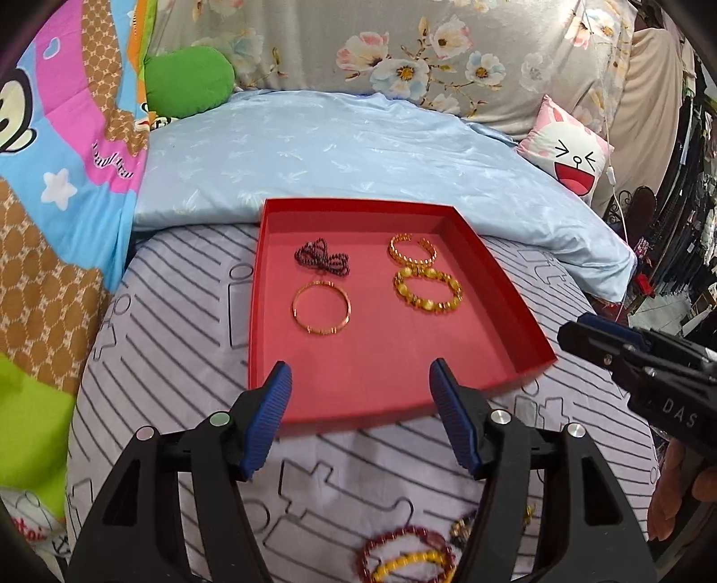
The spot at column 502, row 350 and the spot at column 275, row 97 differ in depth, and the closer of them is the spot at column 502, row 350.
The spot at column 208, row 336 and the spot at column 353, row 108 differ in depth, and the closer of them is the spot at column 208, row 336.
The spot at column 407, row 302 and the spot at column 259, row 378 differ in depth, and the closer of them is the spot at column 259, row 378.
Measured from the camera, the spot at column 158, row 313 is 0.22 m away.
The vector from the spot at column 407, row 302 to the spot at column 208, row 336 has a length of 0.19 m.
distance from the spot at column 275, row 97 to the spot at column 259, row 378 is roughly 0.90 m
